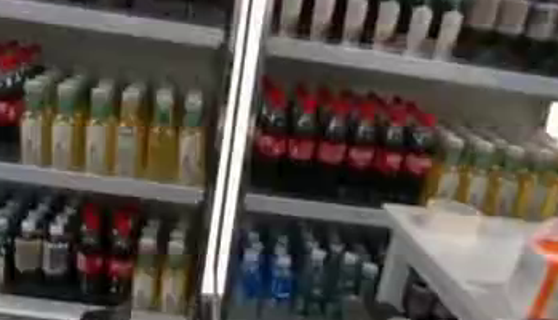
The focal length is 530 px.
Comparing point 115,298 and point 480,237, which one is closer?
point 480,237

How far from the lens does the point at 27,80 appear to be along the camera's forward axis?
115.7 centimetres

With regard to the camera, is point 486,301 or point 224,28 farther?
point 224,28

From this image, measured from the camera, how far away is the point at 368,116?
1280 millimetres

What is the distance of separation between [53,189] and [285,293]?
69.7cm

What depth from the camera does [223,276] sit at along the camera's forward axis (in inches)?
45.68

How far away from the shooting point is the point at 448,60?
1277 mm

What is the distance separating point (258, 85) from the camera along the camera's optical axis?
1072mm

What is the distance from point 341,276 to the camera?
4.289ft

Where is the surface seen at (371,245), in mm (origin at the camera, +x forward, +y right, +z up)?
(1442, 246, -232)

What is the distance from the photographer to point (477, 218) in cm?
100.4

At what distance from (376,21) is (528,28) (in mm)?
352

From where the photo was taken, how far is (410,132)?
1286mm

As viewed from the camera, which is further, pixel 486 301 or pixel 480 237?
pixel 480 237

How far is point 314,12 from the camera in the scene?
1.218 m

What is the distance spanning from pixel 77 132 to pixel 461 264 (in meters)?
0.847

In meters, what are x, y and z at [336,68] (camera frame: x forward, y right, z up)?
(1.506, 0.154, 0.251)

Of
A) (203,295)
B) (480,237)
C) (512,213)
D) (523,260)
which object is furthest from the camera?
(512,213)

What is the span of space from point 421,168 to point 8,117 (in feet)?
3.152

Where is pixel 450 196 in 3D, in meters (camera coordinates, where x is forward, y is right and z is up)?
(1.310, 0.406, -0.089)

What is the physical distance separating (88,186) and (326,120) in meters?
0.570

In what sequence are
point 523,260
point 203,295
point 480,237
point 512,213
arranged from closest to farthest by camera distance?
point 523,260
point 480,237
point 203,295
point 512,213

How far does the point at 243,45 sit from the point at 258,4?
82 millimetres
